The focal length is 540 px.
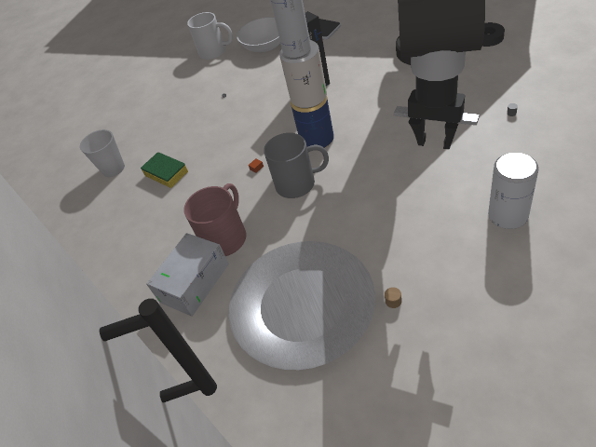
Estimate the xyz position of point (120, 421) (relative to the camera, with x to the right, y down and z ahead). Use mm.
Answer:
(-92, 103, 280)

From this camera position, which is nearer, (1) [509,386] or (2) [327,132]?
(1) [509,386]

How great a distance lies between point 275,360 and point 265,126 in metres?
0.584

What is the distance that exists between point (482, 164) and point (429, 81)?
371 millimetres

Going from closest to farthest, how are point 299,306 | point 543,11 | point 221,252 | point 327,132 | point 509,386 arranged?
point 509,386, point 299,306, point 221,252, point 327,132, point 543,11

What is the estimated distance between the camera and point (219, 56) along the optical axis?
1.451 metres

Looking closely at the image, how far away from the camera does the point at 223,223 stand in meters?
0.941

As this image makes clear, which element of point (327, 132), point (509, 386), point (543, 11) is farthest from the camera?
point (543, 11)

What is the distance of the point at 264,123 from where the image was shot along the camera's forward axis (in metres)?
1.231

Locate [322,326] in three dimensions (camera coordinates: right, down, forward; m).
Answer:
(0.039, 0.164, 0.863)

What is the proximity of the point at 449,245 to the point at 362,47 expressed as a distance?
2.123 feet

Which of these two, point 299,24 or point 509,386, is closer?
point 509,386

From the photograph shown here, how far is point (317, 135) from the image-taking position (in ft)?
3.621

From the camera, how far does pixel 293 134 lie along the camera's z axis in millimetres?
1034

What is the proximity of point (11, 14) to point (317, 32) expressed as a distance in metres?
1.299

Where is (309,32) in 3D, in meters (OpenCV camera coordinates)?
(0.025, -0.410, 1.157)

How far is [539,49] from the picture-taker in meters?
1.215

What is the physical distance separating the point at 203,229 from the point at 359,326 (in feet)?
1.039

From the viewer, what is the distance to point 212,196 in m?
0.998

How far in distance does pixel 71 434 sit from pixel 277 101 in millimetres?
1116

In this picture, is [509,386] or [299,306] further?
[299,306]

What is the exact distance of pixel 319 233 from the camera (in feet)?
3.258

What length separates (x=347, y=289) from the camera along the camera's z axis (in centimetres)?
89.6
